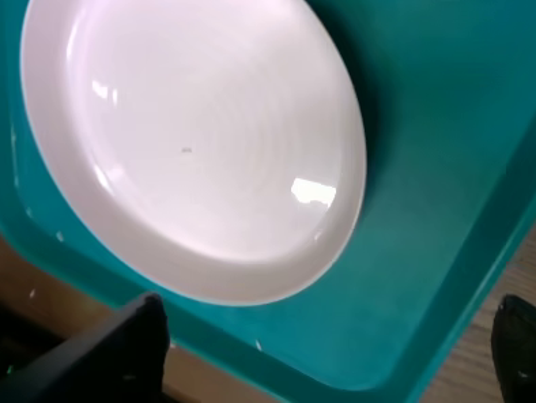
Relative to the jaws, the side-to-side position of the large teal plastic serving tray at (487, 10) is 58 millimeters to the right.
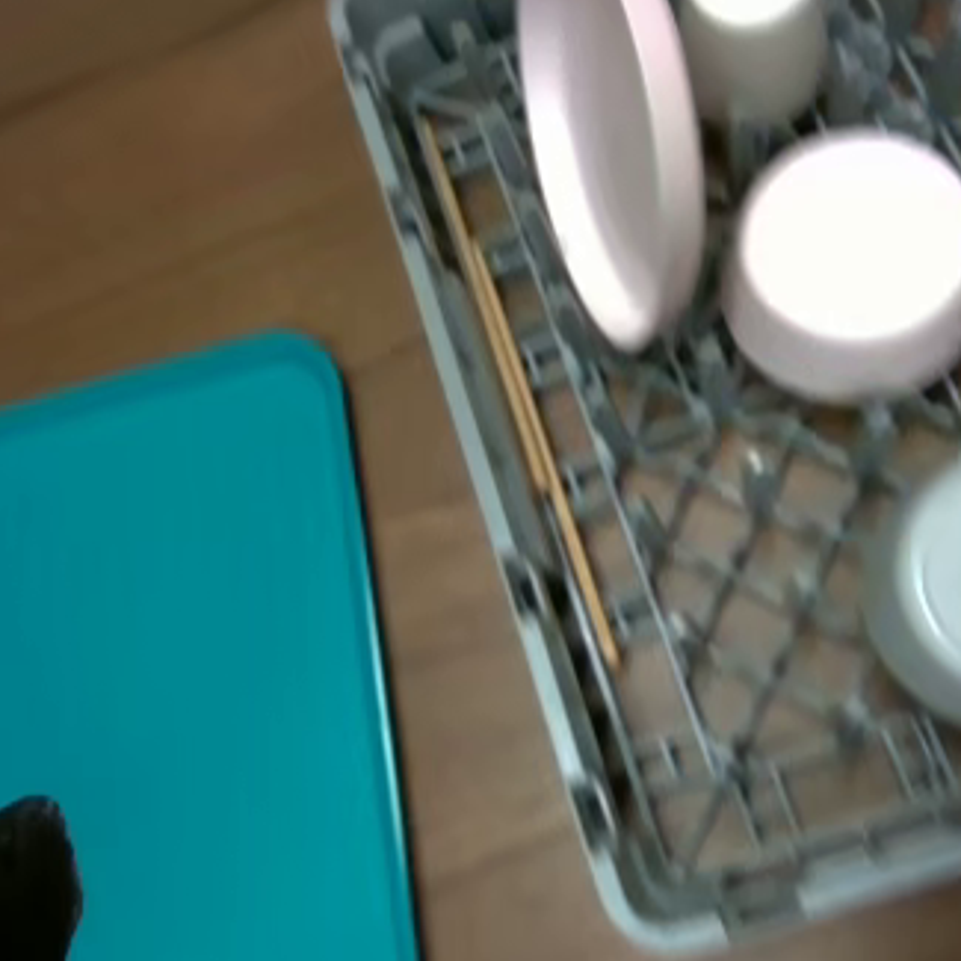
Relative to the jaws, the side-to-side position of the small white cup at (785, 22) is 111 millimeters to the right.
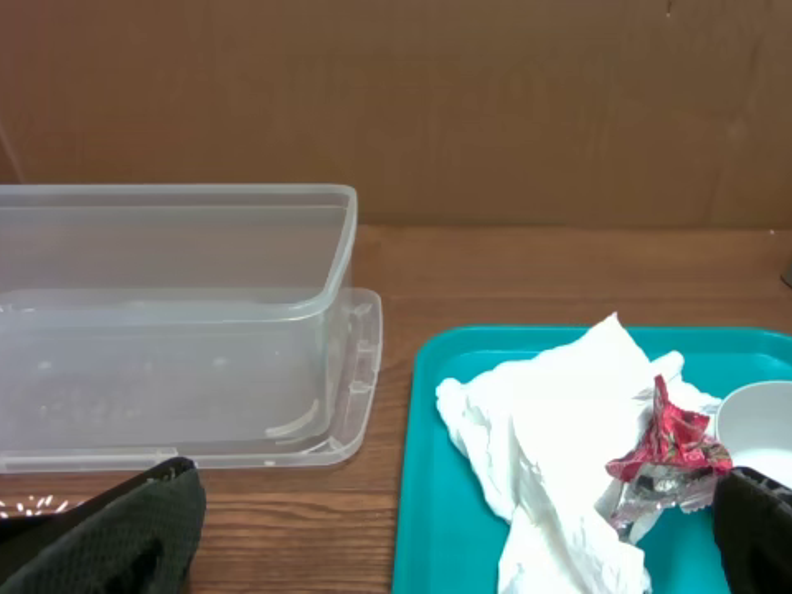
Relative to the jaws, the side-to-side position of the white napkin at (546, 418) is 49 millimeters to the right.
